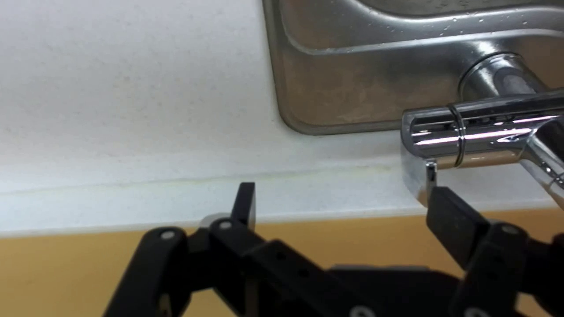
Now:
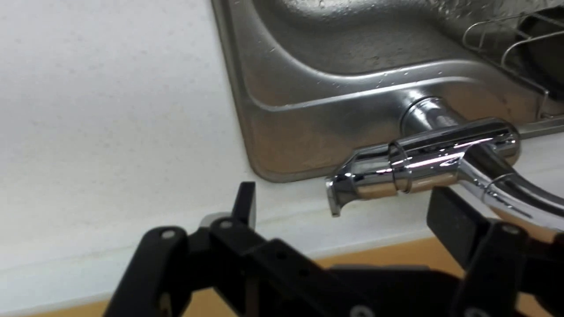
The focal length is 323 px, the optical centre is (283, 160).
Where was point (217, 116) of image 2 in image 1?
[247, 56]
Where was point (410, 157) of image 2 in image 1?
[465, 127]
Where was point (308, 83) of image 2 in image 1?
[357, 24]
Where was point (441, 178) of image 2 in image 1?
[500, 156]
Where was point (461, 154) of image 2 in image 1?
[533, 130]
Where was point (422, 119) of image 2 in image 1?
[488, 79]
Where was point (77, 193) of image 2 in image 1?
[99, 125]
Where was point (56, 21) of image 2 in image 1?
out of view
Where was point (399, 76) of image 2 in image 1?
[471, 23]
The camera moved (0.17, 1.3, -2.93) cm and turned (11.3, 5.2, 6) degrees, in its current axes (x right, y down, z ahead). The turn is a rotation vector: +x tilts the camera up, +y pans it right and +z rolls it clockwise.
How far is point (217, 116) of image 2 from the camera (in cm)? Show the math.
Match in image 1: (247, 56)
Lens distortion: small
With the camera's turn undone = (247, 56) rotated by (-11.3, -5.2, -6) degrees = (212, 127)
Disparity in y = 127 − 116 = 11 px
Pixels from centre = 127 − 160 = -33 px
Depth = (focal length × move down − pixels from centre × move ahead) / disparity = (323 × 1.3 − (-33) × (-2.93)) / 11 = (419.9 − 96.69) / 11 = 323.21 / 11 = 29.4 cm
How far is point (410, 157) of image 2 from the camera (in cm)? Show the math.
Match in image 1: (465, 127)
Lens distortion: small
With the camera's turn undone = (465, 127) rotated by (-11.3, -5.2, -6) degrees = (426, 174)
Disparity in y = 174 − 157 = 17 px
Pixels from centre = 174 − 160 = 14 px
Depth = (focal length × move down − pixels from centre × move ahead) / disparity = (323 × 1.3 − 14 × (-2.93)) / 17 = (419.9 − (-41.02)) / 17 = 460.92 / 17 = 27.1 cm
